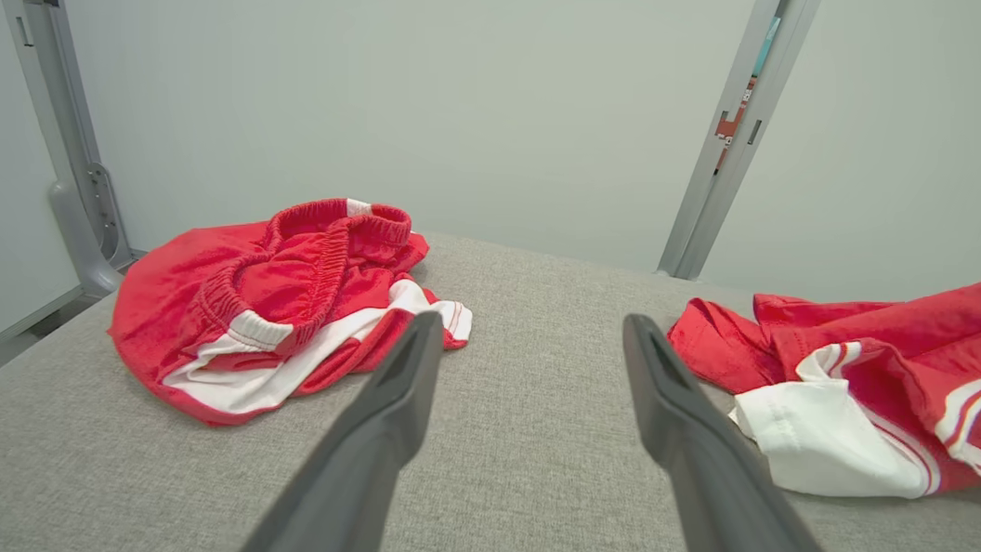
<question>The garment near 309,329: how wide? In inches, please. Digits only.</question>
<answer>7.2</answer>
